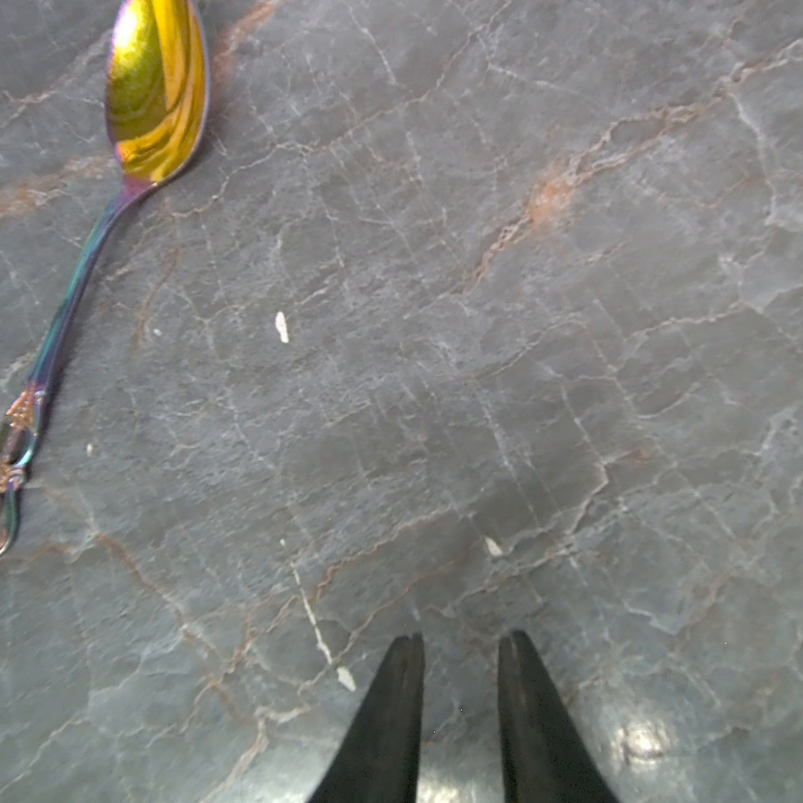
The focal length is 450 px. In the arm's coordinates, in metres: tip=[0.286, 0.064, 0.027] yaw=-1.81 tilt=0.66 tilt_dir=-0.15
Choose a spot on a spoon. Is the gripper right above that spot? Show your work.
Spoon: pixel (158, 68)
Spot straight below the gripper: (469, 628)
Error right in the picture ≈ -0.088 m
Error up in the picture ≈ 0.140 m
Picture right, in the arm's axes = (cos(yaw), sin(yaw)) = (cos(-1.81), sin(-1.81)) = (-0.237, -0.972)
Picture up, in the arm's axes = (-sin(yaw), cos(yaw)) = (0.972, -0.237)
Move = error right × picture right + error up × picture up = -0.088 × (-0.237, -0.972) + 0.140 × (0.972, -0.237) = (0.157, 0.052) m
Goal = tip + move = (0.286, 0.064) + (0.157, 0.052) = (0.443, 0.116) m
Length of the move = √(0.157² + 0.052²) = 0.165 m
Lined up (within 0.02 m)? 0.165 ≥ 0.02, so no
